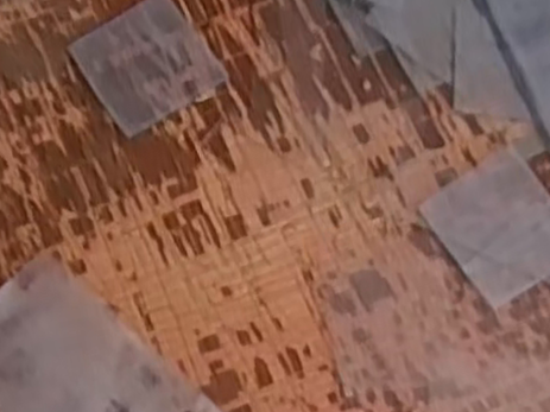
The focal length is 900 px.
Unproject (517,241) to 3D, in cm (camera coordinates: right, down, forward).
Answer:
(8.8, 1.4, 35.0)

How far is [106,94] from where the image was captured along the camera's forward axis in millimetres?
346

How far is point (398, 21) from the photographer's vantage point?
0.374 metres

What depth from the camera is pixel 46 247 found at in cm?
32.3

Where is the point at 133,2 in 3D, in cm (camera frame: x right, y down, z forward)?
(-5.8, -8.2, 36.4)

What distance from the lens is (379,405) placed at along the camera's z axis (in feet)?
1.061

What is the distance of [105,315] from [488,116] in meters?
0.167

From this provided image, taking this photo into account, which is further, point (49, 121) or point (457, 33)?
point (457, 33)

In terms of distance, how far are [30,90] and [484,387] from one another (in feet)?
0.661

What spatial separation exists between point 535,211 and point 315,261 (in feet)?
0.279

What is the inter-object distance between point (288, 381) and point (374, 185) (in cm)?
8.3

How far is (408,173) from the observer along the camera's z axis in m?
0.355

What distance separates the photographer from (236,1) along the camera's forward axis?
371mm

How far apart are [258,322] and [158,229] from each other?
50mm

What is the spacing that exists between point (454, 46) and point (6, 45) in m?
0.177

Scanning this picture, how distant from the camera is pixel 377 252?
13.48 inches

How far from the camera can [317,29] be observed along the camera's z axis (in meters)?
0.370

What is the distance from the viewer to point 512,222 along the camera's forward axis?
0.352 meters

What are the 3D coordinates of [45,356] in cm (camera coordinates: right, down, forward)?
(-8.1, 5.3, 30.9)
